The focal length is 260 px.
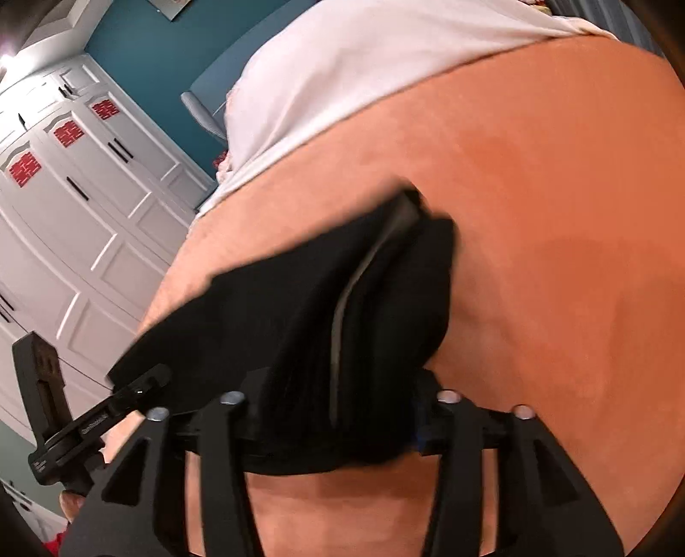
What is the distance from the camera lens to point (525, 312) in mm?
118

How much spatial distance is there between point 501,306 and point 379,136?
35.0cm

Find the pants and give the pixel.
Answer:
(278, 309)

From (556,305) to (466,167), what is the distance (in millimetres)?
161

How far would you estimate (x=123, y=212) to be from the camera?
41.76 inches

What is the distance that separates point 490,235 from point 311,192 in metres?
0.28

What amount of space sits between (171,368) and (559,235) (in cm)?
31.4

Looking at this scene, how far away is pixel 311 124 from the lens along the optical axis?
2.097 ft

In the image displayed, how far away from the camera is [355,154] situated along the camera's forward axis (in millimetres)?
378

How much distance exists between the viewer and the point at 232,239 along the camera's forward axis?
478 mm

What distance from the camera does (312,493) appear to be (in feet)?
0.40

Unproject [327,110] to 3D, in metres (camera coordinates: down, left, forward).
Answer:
(-0.464, 0.038, 0.608)

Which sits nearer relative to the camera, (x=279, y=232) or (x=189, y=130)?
(x=279, y=232)

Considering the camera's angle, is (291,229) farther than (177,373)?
Yes

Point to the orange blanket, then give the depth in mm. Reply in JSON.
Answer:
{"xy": [557, 214], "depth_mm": 132}

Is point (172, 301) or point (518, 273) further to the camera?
point (172, 301)

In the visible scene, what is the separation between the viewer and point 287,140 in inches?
27.02

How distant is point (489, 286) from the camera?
14.1 cm

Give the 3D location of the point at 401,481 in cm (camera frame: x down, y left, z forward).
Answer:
(10.2, -3.1, 10.3)
